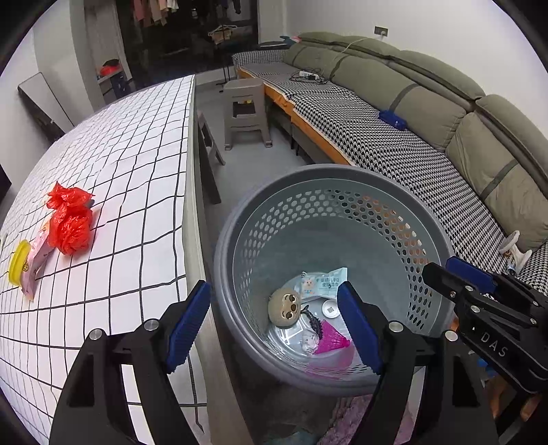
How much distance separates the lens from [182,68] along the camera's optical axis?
2.422 metres

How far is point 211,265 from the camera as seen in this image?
0.190 m

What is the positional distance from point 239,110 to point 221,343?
161.3 centimetres

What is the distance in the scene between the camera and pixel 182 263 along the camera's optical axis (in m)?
0.152

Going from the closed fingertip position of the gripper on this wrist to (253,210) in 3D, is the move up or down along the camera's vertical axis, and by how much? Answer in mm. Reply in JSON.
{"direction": "up", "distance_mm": 56}

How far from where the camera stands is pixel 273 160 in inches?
56.81

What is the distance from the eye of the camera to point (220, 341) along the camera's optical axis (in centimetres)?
13.0

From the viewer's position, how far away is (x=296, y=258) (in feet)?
1.249

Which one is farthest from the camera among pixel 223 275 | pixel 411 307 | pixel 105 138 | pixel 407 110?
pixel 407 110

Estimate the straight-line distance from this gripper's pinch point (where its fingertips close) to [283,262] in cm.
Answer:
23.7

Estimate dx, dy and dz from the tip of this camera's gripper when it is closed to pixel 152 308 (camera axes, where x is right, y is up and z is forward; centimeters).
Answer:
(-9.3, -2.6, 0.3)

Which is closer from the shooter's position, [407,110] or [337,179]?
[337,179]

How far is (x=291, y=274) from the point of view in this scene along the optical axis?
0.410m

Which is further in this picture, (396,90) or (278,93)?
(278,93)

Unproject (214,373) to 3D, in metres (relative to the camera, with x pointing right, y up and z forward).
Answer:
(-0.039, -0.095, 0.110)

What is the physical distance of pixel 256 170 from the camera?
137.4 centimetres

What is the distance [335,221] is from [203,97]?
3000 mm

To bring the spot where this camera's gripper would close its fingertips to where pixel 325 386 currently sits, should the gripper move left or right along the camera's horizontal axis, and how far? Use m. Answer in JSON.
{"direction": "right", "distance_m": 0.038}

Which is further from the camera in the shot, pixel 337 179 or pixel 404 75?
pixel 404 75

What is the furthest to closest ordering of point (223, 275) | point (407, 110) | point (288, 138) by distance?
point (288, 138) → point (407, 110) → point (223, 275)

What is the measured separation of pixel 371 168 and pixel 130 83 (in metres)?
3.539

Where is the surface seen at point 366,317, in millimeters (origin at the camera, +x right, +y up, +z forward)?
(41, -39, 81)

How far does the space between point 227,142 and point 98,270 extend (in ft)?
5.194

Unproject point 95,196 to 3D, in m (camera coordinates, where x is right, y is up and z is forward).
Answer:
(-0.257, 0.046, 0.218)

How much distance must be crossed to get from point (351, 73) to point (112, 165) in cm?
167.2

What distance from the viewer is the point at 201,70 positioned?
2576 millimetres

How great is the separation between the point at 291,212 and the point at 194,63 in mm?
3647
